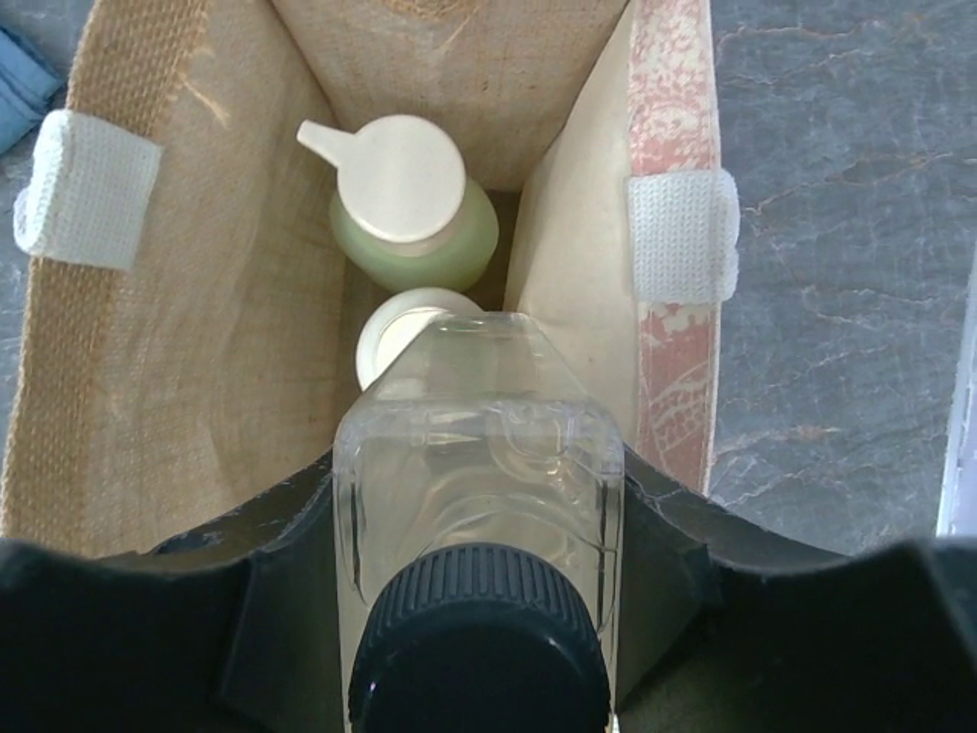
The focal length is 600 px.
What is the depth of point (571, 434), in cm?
10.7
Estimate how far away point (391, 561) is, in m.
0.107
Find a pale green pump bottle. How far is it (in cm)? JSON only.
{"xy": [412, 220], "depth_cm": 22.3}
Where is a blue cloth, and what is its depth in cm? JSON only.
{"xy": [28, 80], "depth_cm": 35.9}
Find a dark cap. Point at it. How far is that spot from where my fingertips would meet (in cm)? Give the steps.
Where the fingertips would meet: pixel (481, 435), depth ≈ 14.9 cm
Dark cap: pixel (480, 642), depth ≈ 8.0 cm
Ahead = object depth - fingertip depth = 8.0 - 14.9 = -6.9 cm
Right of the fingertips ≈ 0.1 cm
Down from the fingertips ≈ 2.0 cm
Straight-line distance = √(ahead² + right² + down²) = √((-6.9)² + 0.1² + 2.0²) = 7.2 cm
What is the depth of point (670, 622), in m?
0.075
